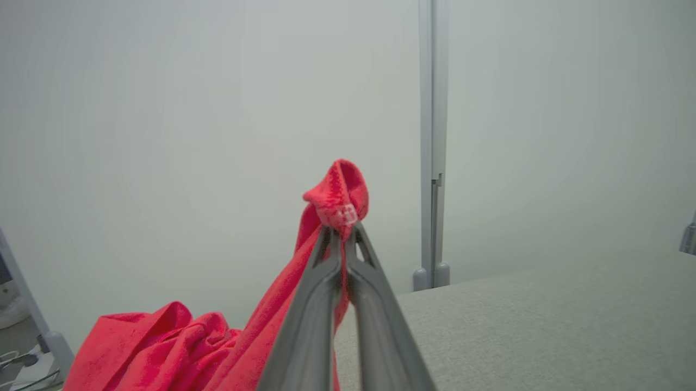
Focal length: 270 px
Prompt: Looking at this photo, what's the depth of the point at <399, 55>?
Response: about 590 mm

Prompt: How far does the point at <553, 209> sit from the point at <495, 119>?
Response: about 350 mm

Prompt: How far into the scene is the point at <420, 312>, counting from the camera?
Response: about 399 mm

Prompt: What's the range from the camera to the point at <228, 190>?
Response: about 601 mm

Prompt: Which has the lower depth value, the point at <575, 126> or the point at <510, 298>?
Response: the point at <510, 298>

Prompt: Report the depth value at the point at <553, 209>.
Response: about 781 mm

